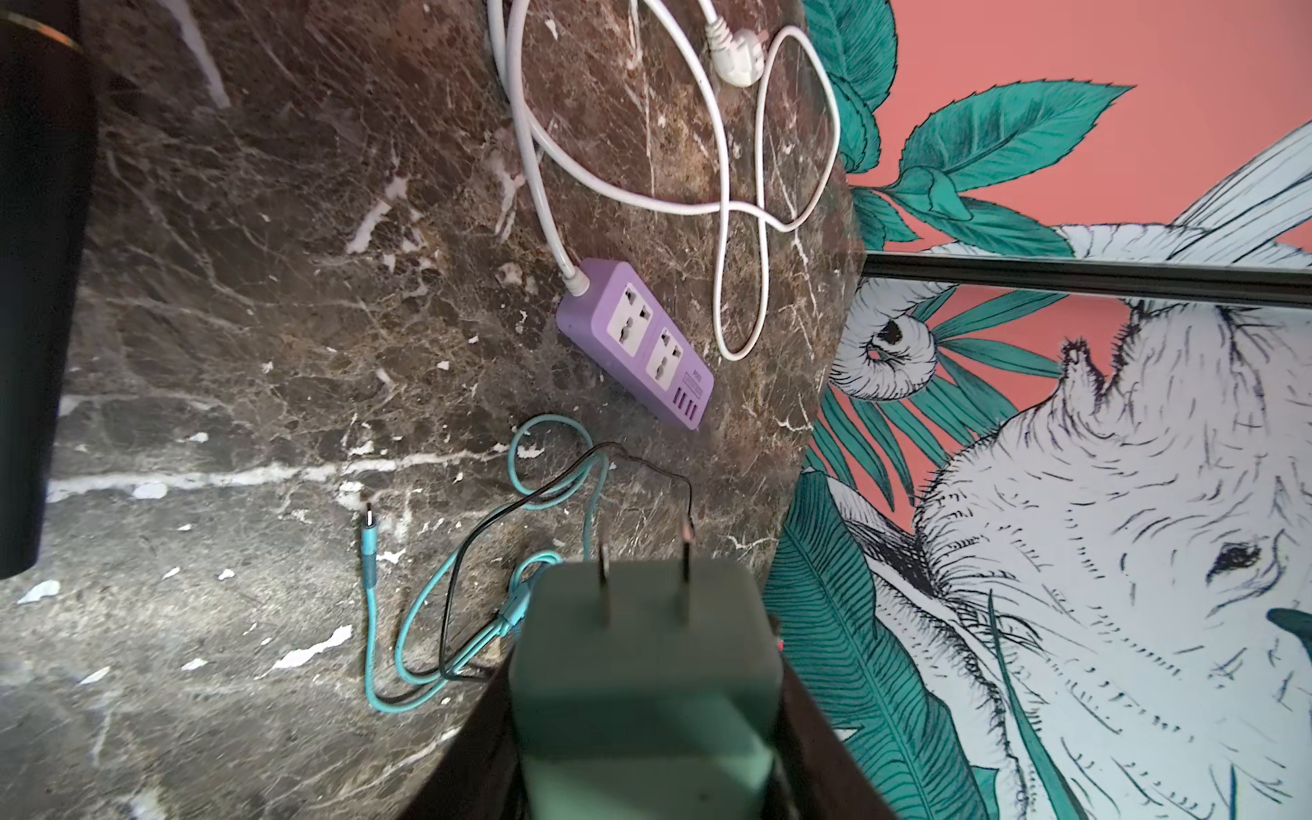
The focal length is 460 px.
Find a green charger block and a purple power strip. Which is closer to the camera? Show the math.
Green charger block: at (644, 664), depth ≈ 6.6 cm
Purple power strip: at (612, 320), depth ≈ 28.0 cm
Depths: 6.6 < 28.0
Closer: green charger block
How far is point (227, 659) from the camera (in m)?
0.187
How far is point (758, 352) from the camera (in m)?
0.527
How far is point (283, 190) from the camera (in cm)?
17.1
